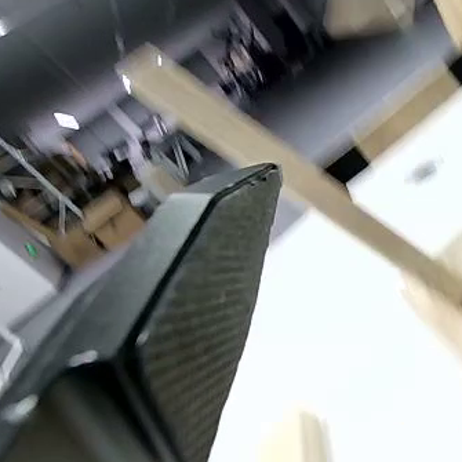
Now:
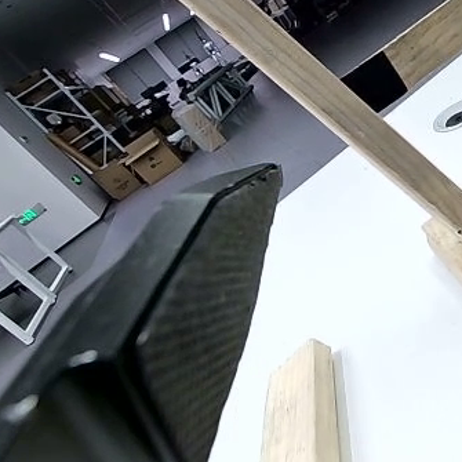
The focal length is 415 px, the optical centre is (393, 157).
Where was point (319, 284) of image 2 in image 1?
[303, 353]
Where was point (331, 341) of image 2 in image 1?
[317, 412]
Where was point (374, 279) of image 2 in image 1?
[357, 343]
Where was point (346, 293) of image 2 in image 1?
[331, 360]
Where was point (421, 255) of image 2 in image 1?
[400, 316]
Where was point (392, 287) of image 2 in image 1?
[375, 350]
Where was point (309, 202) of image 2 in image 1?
[288, 267]
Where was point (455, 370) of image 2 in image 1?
[439, 428]
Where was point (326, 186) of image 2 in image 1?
[303, 250]
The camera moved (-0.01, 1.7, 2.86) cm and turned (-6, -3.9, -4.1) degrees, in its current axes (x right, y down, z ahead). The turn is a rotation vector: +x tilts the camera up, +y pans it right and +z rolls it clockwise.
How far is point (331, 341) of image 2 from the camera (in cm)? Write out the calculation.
Same point in image 1: (317, 412)
Lens distortion: small
With the camera's turn undone = (317, 412) rotated by (6, 3.9, 4.1) degrees = (334, 349)
Disparity in y = 349 − 341 = 8 px, too small to triangulate
Depth ≈ 26.9 cm
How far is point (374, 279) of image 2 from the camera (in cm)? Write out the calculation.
Same point in image 1: (357, 343)
Lens distortion: small
With the camera's turn undone = (357, 343) rotated by (6, 3.9, 4.1) degrees = (375, 290)
Disparity in y = 290 − 279 = 11 px
Pixels from centre = 290 − 157 = 133 px
Depth = (focal length × move down − pixels from centre × move ahead) ÷ disparity = (415 × 1.7 − 133 × 2.86) ÷ 11 = (705.5 − 380.38) ÷ 11 = 325.12 ÷ 11 = 29.6 cm
